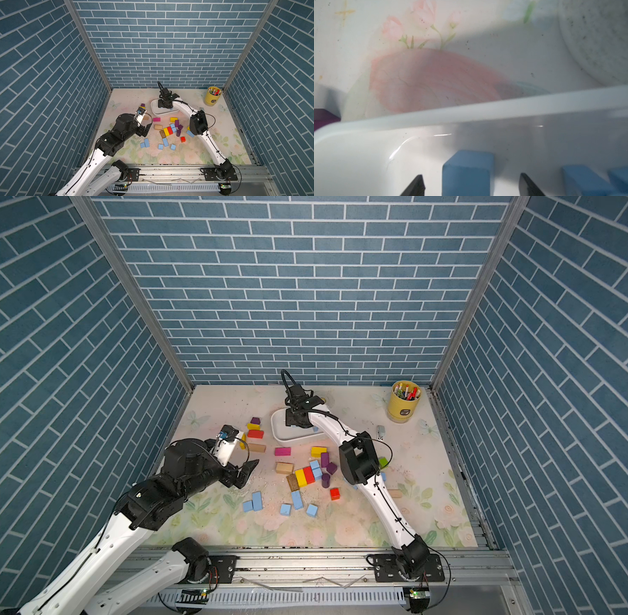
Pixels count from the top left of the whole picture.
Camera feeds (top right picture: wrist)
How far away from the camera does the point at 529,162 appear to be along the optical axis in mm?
102

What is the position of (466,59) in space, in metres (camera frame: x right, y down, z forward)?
(-0.004, -0.030, 0.120)

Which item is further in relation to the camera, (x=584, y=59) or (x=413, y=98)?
(x=413, y=98)

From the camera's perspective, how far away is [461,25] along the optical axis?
12.3 cm

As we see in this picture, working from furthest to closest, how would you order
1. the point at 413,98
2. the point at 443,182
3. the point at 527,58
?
the point at 413,98 → the point at 527,58 → the point at 443,182

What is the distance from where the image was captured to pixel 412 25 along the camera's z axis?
135 mm

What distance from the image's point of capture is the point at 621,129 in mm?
91

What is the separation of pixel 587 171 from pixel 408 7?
7.31 inches

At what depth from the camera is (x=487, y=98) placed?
11.4cm

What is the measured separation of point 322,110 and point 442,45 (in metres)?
0.150

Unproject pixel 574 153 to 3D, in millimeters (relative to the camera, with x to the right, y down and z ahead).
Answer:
(68, 34, 95)

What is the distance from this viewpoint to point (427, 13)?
0.131 m

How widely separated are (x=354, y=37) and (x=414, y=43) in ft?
0.244

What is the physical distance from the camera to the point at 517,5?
0.370 ft

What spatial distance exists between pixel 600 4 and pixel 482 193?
0.451 ft

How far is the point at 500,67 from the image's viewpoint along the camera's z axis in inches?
4.45
